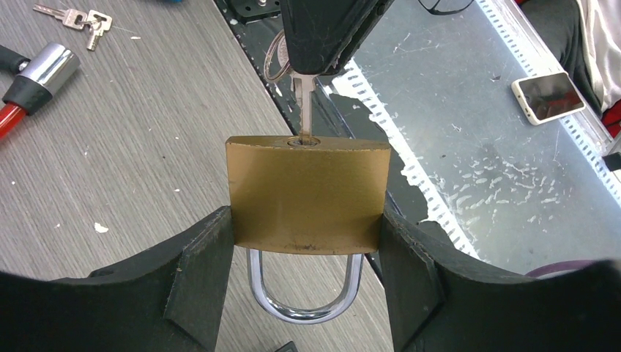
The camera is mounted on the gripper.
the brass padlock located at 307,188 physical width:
6.5 centimetres
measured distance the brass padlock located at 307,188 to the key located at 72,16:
30.5 centimetres
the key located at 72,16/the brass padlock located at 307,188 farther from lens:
The key
